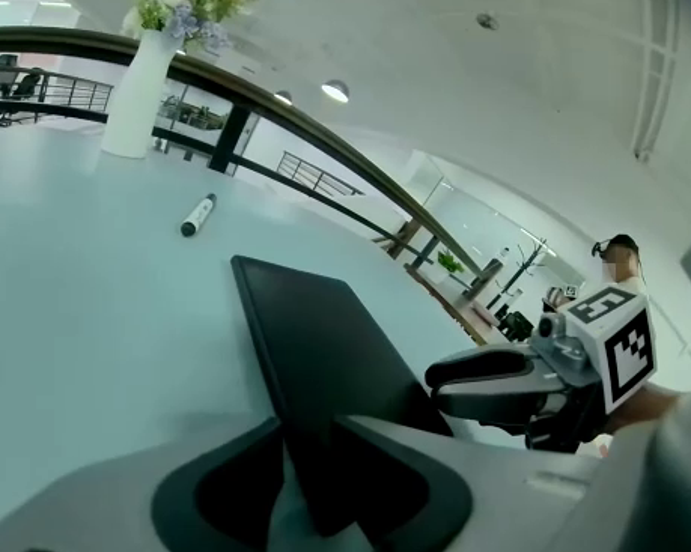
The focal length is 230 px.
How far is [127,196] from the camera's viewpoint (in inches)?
7.66

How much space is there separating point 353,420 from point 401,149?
479.8 centimetres

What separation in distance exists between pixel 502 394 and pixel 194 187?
0.49 metres

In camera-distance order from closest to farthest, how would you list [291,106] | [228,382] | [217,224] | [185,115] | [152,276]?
1. [228,382]
2. [152,276]
3. [217,224]
4. [291,106]
5. [185,115]

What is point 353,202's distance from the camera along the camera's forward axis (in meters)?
2.82

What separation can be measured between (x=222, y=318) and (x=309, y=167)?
6309 mm

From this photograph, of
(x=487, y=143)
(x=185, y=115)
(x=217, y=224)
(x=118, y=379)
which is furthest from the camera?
(x=185, y=115)

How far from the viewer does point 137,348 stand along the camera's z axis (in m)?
0.09

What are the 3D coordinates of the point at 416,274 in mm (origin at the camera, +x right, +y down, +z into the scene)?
(380, -12, 1227)

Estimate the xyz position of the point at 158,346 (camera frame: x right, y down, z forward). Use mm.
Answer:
(-103, 37, 95)

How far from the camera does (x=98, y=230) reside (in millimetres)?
126

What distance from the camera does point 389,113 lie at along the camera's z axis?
401.8cm

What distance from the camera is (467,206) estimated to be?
14.514ft

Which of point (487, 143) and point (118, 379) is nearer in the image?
point (118, 379)

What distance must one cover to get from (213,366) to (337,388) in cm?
7.7

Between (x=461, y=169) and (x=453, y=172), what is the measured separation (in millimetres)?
404

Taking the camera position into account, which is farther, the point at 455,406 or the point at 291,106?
the point at 291,106

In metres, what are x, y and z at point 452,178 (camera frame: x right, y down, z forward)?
(2.143, -1.961, 4.354)

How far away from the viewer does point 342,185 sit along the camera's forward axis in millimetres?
5078

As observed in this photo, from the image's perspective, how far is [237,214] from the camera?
1.108 feet

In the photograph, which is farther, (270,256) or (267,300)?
(270,256)

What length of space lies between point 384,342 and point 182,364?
15.7 centimetres

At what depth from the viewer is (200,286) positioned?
0.16m
